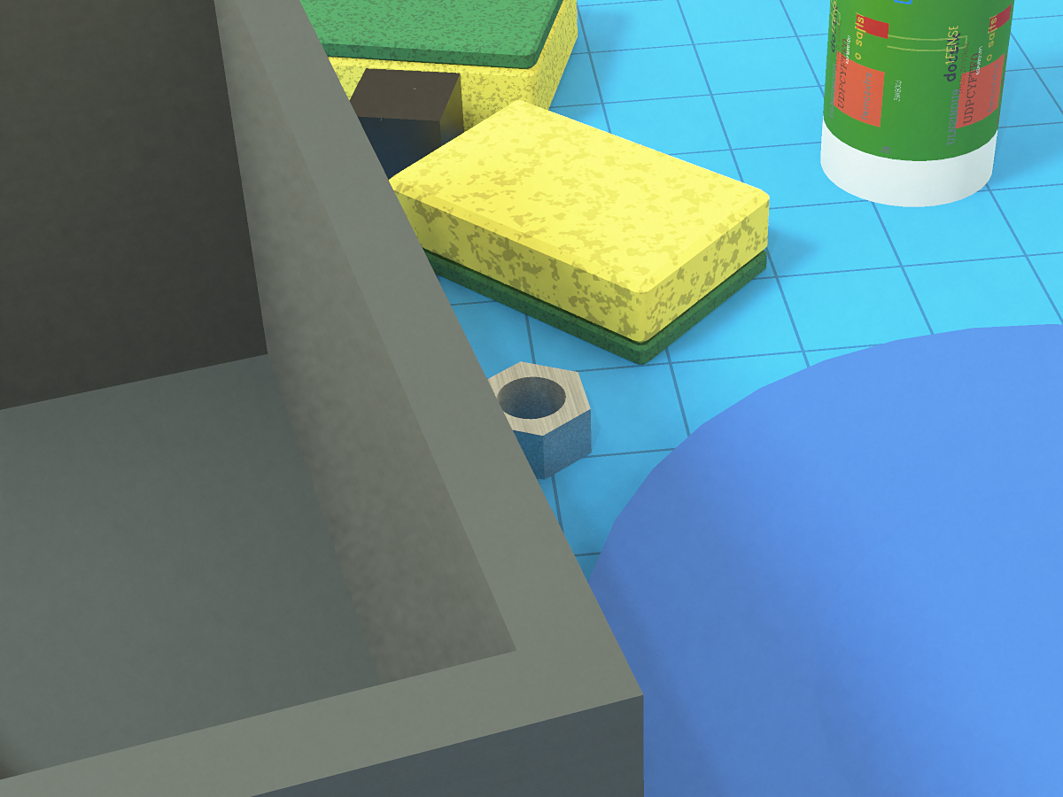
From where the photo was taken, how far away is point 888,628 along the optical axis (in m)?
0.398

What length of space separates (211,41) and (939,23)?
0.194 meters

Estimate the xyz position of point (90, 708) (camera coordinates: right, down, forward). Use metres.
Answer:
(-0.091, 0.064, 0.390)

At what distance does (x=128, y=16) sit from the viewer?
0.422 meters

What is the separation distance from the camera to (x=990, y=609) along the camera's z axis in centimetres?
40.1

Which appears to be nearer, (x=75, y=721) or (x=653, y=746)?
(x=653, y=746)

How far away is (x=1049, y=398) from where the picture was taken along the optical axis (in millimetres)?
446

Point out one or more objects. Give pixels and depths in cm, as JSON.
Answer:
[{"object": "sponge", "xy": [585, 228], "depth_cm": 48.7}]

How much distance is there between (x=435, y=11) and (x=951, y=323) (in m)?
0.190

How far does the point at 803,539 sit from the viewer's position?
0.414 metres

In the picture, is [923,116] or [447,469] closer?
[447,469]

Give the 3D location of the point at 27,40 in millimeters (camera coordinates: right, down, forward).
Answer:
(-111, -79, 418)

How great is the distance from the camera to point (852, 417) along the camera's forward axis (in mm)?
441

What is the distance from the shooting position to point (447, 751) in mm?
223

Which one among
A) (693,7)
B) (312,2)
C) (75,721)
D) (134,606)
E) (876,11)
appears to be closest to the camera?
(75,721)

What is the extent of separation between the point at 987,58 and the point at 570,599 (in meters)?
0.318

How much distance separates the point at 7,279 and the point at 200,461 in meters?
0.063

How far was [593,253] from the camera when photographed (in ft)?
1.566
